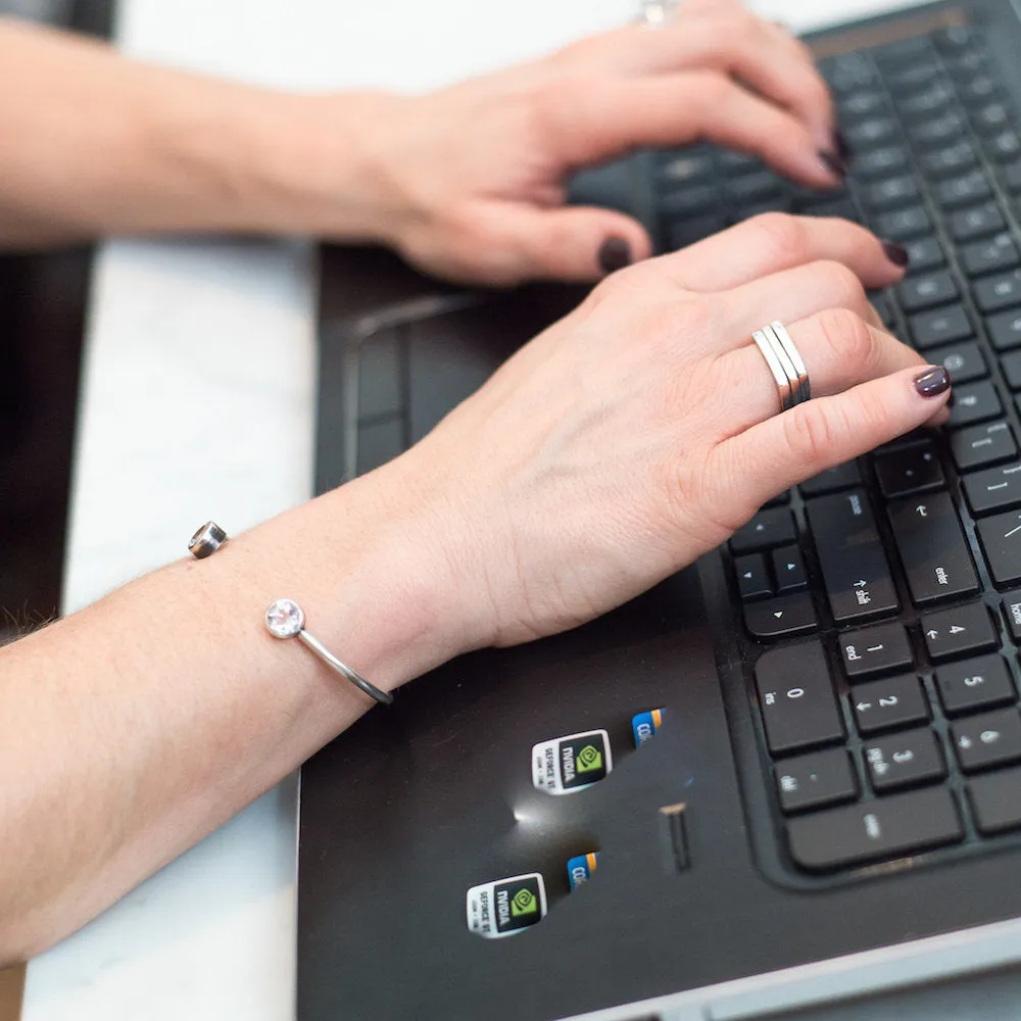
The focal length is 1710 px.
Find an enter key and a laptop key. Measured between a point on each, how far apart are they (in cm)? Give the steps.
Enter key: pixel (932, 548), depth ~ 36.6 cm
Laptop key: pixel (875, 830), depth ~ 33.6 cm
Difference in the image plane ~ 5.8 cm
Depth difference = 36.6 - 33.6 = 3.0 cm
Straight-line distance = sqrt(difference in the image plane**2 + depth difference**2) = sqrt(5.8**2 + 3.0**2) = 6.5 cm
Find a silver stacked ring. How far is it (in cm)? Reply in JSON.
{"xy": [784, 365], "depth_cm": 38.2}
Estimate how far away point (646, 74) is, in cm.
46.7
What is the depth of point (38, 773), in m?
0.36
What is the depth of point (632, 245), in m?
0.45
